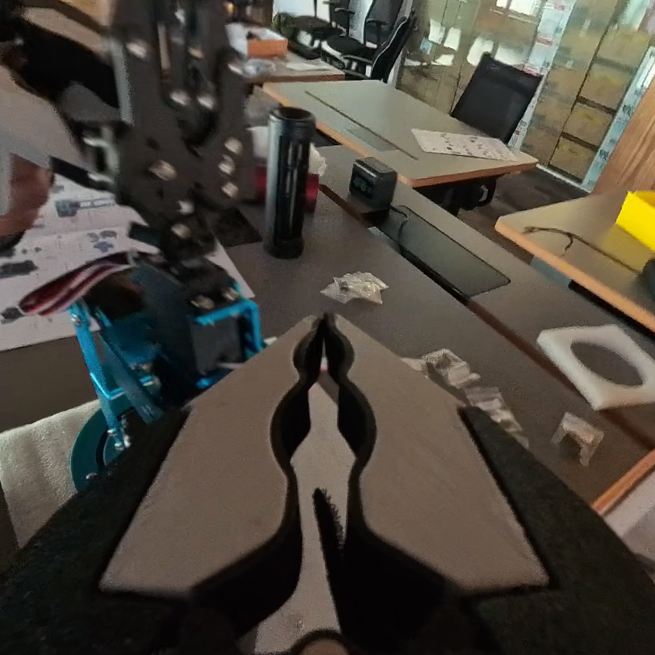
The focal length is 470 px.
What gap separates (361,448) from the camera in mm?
101

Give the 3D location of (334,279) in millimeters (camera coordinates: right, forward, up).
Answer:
(10, 628, 57)

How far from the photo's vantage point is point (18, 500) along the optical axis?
35.1 cm

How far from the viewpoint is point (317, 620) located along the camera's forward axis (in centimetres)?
30.8

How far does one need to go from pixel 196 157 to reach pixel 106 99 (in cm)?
8.5

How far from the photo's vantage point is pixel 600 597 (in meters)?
0.059

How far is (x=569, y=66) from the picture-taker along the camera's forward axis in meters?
4.060

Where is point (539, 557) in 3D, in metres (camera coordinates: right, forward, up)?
(0.030, 0.064, -0.033)

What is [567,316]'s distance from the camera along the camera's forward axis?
64.9 centimetres

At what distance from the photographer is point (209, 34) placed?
148mm

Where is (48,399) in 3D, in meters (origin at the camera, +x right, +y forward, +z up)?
(-0.259, 0.433, -0.071)

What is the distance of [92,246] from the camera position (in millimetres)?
626

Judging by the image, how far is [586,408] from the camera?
512 millimetres

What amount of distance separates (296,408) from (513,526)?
0.048 m
